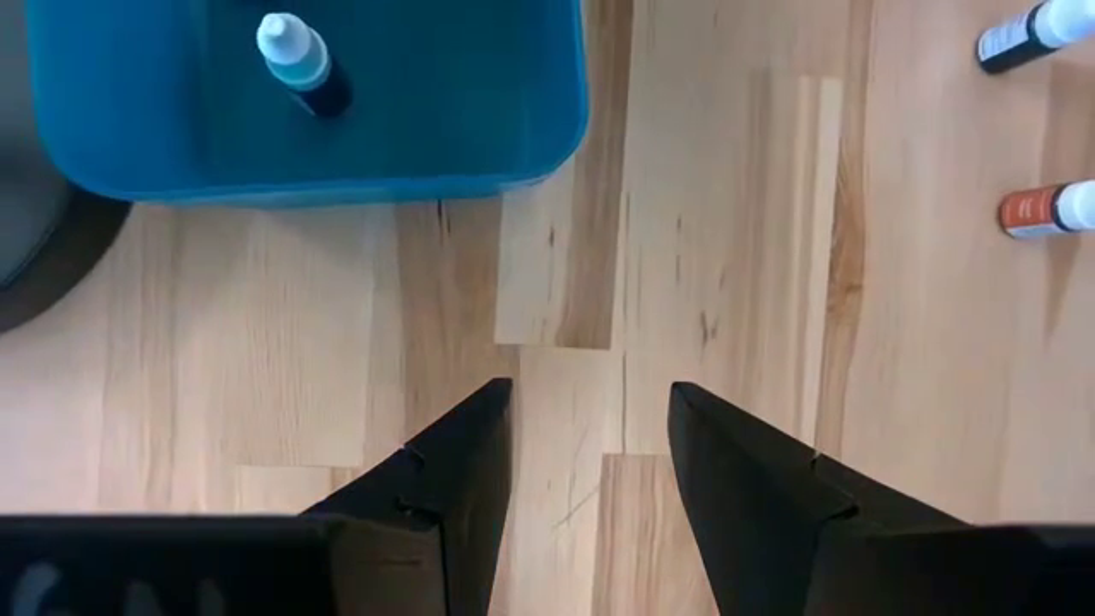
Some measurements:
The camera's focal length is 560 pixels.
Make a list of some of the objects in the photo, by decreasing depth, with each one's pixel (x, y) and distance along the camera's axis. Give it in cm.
- small bottle with white cap: [1070, 207], 20.5 cm
- black round object: [88, 223], 17.5 cm

